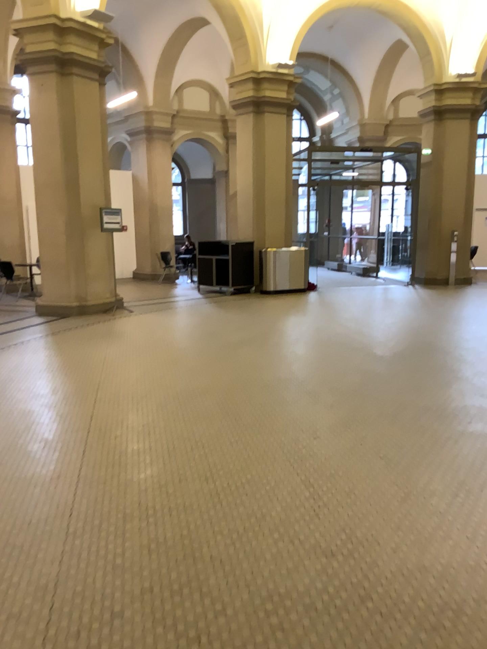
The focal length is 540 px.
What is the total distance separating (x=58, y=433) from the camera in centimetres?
390

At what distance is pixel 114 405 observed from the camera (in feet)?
14.7

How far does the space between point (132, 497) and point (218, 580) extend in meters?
0.89

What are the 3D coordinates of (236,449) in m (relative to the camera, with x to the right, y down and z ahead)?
(-0.06, 0.85, 3.62)

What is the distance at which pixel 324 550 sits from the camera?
249 centimetres

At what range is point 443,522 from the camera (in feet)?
8.93

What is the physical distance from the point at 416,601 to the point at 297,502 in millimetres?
879

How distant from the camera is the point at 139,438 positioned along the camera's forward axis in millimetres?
3818

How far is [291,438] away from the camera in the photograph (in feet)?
12.4

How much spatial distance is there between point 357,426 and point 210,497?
146 centimetres

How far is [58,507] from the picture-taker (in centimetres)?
290

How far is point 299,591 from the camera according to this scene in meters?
2.21

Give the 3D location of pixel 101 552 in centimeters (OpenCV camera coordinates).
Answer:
(-66, 107, 249)

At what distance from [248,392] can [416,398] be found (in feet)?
4.74

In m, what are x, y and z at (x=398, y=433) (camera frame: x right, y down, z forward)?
(1.10, 0.80, 3.85)

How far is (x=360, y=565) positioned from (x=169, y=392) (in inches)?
107

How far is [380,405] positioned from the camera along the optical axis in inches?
174
